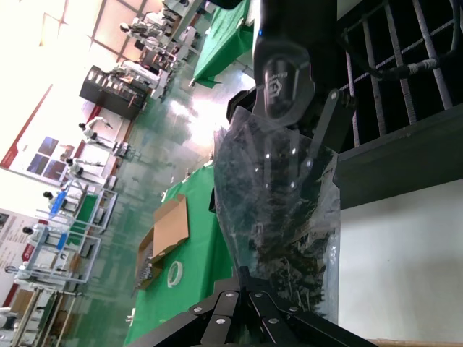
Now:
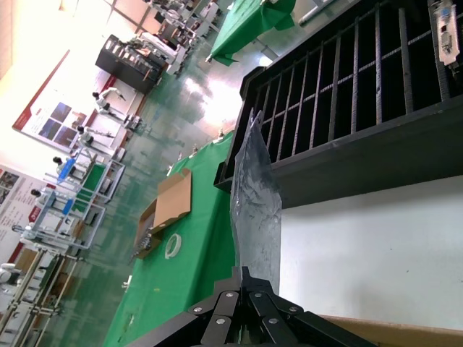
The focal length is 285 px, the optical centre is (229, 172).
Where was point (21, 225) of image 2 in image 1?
[14, 266]
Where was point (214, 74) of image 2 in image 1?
[198, 95]
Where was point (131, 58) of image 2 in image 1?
[114, 87]
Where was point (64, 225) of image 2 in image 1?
[59, 261]
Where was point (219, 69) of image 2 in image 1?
[203, 90]
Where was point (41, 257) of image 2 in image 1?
[38, 297]
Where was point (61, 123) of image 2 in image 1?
[49, 157]
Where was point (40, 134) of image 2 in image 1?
[28, 170]
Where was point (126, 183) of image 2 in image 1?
[120, 210]
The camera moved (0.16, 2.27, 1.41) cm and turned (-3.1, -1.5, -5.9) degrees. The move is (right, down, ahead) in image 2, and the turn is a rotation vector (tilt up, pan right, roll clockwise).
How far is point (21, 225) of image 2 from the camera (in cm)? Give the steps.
Match in image 1: (14, 266)
Lens distortion: small
Corrected for the turn = (14, 266) rotated by (3.1, 1.5, 5.9) degrees = (21, 226)
Shift in y = 226 - 225 = 1 px, too small to triangulate
Estimated depth: about 609.9 cm
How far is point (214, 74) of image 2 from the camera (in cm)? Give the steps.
Match in image 1: (198, 95)
Lens distortion: small
Corrected for the turn = (198, 95) rotated by (3.1, 1.5, 5.9) degrees = (214, 76)
Shift in y = 76 - 74 = 2 px, too small to triangulate
Estimated depth: about 419.2 cm
